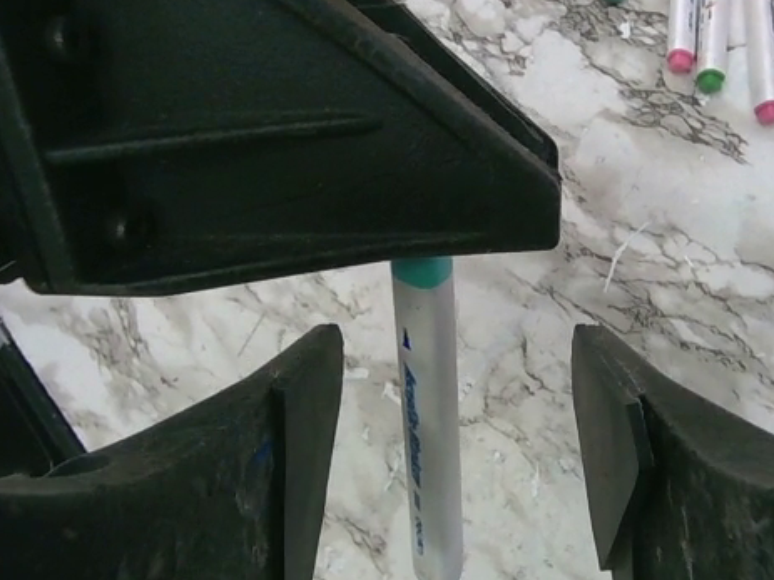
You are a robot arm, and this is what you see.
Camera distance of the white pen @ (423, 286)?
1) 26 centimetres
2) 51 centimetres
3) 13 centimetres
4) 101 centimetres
3
